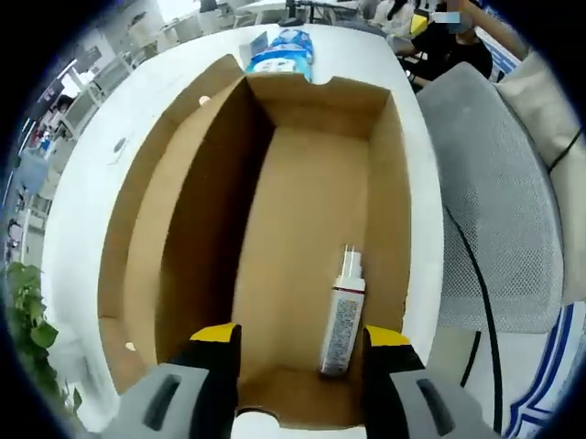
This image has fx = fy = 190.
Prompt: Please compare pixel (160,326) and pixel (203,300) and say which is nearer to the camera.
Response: Pixel (160,326).

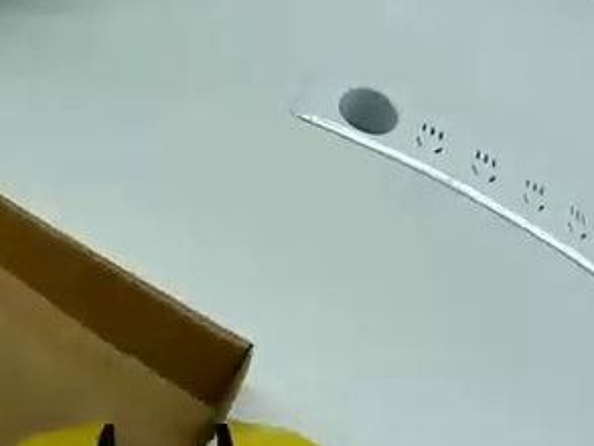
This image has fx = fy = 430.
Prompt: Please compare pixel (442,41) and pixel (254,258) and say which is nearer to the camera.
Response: Pixel (254,258).

